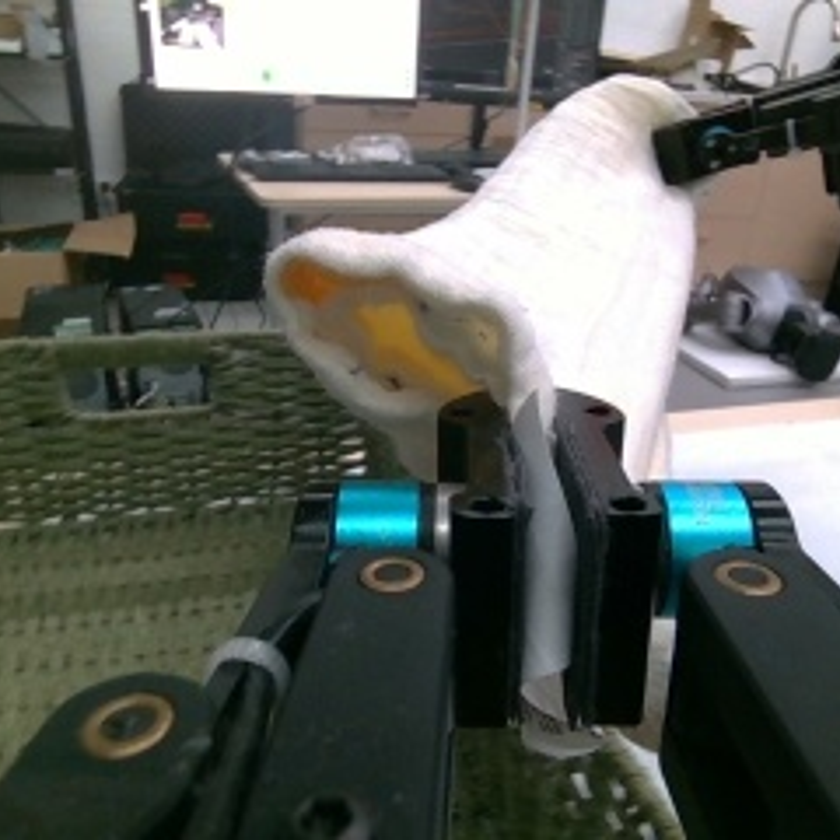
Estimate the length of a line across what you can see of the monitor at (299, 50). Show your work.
Actual size ≈ 60.0 cm
Opposite edges: (141, 50), (414, 50)
Apparent size = 414 − 141 = 273 px
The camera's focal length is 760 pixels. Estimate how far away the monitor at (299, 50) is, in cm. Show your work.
Distance = focal length × actual size ÷ apparent size = 760 × 60.0 ÷ 273 = 167.0 cm
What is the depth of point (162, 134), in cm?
276.3
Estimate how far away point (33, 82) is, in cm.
274.9
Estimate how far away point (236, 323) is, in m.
2.683
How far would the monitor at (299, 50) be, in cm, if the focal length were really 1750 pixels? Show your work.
Distance = focal length × actual size ÷ apparent size = 1750 × 60.0 ÷ 273 = 384.6 cm
